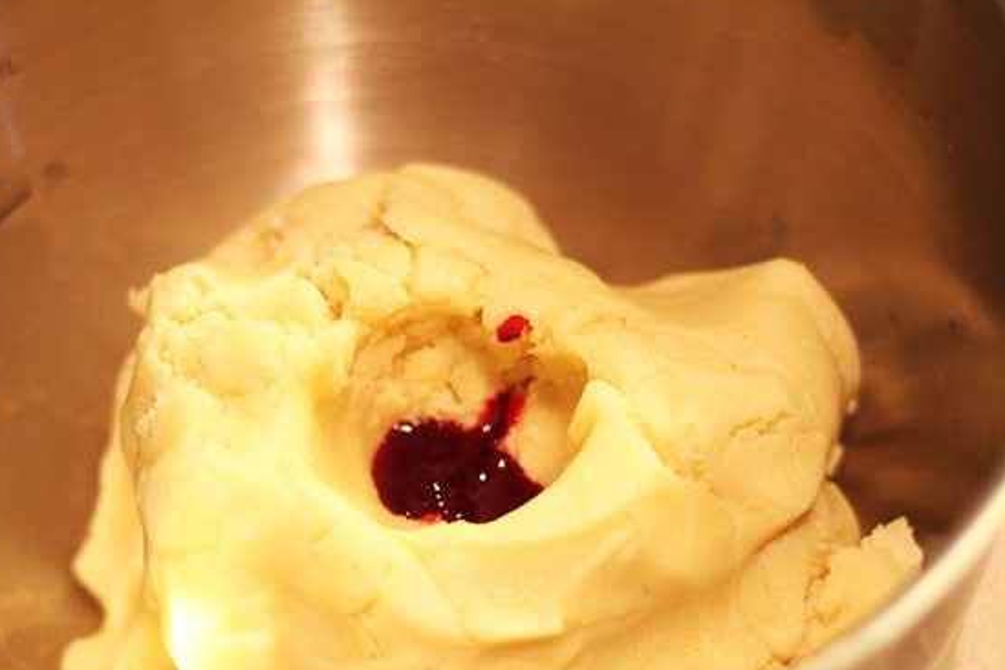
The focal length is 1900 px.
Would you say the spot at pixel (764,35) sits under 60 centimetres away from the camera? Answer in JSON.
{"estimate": true}
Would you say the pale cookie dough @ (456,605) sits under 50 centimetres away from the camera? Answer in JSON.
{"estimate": true}
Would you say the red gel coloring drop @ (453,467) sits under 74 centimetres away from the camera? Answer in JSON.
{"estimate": true}
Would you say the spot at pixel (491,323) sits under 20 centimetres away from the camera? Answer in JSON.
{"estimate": false}
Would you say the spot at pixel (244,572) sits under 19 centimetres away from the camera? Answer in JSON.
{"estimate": false}
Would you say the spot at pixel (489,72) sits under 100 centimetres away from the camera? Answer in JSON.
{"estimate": true}
